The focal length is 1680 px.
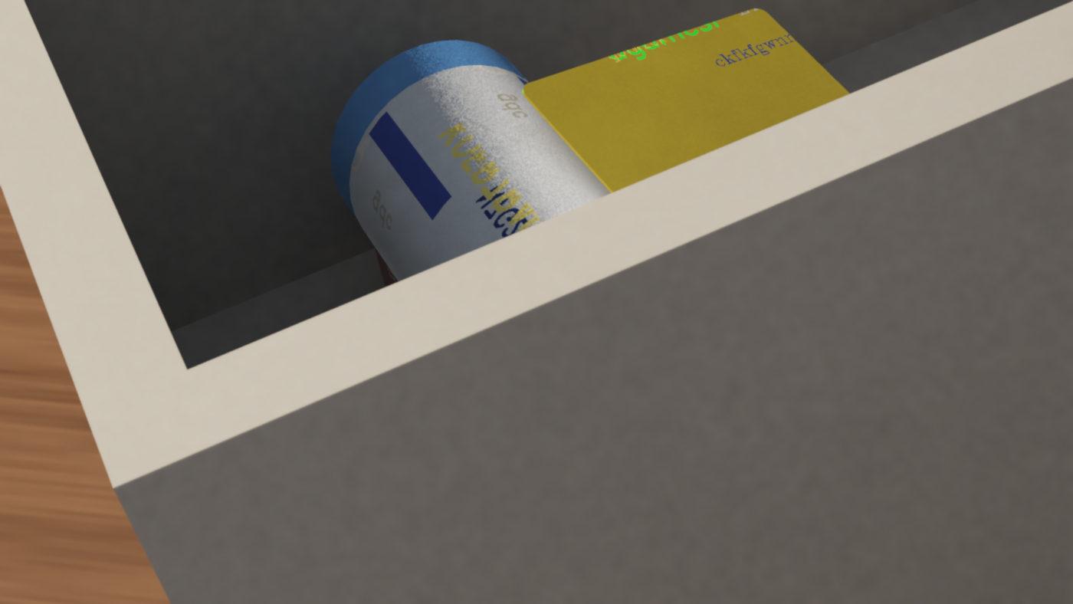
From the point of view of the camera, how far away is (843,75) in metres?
0.575

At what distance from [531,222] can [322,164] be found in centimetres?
13.7

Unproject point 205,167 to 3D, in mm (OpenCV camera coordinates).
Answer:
(-97, -40, 495)

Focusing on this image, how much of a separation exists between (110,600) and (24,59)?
0.233 m

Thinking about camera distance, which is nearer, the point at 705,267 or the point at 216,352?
the point at 705,267

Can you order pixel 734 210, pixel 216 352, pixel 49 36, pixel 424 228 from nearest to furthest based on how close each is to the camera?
pixel 734 210, pixel 424 228, pixel 49 36, pixel 216 352

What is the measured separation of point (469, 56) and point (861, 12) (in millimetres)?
179

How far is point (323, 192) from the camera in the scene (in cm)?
52.0

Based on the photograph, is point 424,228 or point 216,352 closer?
point 424,228

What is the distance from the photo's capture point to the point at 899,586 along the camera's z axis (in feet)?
1.030

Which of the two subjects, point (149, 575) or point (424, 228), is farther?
point (149, 575)

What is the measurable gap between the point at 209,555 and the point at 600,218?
0.227ft

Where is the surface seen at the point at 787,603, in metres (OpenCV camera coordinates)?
(0.045, 0.054, 0.300)

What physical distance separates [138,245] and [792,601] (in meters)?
0.270

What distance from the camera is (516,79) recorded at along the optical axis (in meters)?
0.451

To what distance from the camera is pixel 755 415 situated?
0.258 metres

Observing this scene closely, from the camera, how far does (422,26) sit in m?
0.496

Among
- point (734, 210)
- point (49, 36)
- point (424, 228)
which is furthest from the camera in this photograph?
point (49, 36)

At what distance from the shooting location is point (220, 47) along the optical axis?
47.0cm

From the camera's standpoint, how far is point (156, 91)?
0.470m

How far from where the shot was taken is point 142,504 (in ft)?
0.694

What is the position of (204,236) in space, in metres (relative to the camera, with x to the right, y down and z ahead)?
(-0.101, -0.020, 0.511)

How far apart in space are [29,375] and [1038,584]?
0.323 metres
